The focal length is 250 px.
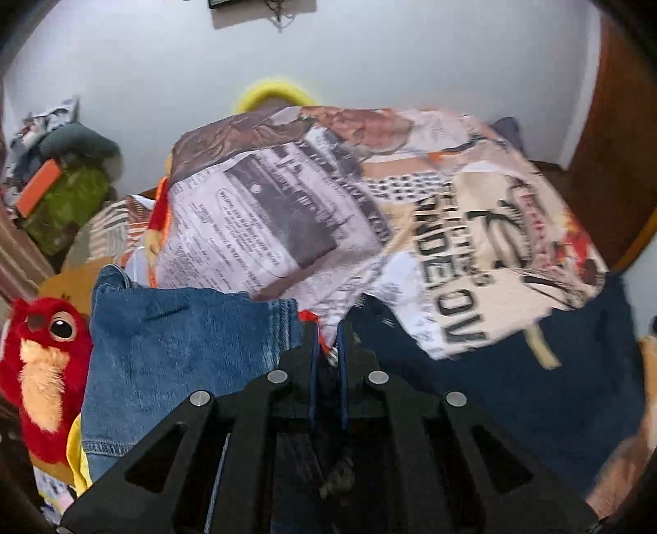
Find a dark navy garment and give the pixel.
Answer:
(513, 394)

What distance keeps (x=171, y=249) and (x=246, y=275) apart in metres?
0.098

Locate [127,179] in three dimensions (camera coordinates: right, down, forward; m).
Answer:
(-1.136, -0.478, 1.015)

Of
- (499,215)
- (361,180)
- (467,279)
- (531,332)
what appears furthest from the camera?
(361,180)

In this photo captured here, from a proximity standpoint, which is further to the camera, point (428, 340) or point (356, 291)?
point (356, 291)

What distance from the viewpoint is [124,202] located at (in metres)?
0.524

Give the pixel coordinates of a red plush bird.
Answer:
(41, 370)

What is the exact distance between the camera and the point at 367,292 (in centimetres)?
27.9

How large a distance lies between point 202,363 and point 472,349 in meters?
0.210

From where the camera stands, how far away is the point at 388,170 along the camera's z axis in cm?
35.8

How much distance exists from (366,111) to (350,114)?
0.137ft

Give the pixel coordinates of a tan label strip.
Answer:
(542, 349)

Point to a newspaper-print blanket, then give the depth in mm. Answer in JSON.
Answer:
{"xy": [329, 214], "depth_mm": 296}

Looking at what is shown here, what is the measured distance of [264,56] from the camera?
2.433 feet

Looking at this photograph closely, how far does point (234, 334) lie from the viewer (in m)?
0.138

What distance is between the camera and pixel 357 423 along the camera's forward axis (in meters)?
0.063

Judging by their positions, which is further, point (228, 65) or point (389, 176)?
point (228, 65)

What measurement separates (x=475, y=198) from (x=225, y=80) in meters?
1.063

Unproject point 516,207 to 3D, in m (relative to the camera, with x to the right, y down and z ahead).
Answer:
(0.266, -0.082, 0.280)

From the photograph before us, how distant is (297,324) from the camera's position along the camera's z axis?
0.151 m

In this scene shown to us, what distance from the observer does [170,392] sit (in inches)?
5.28
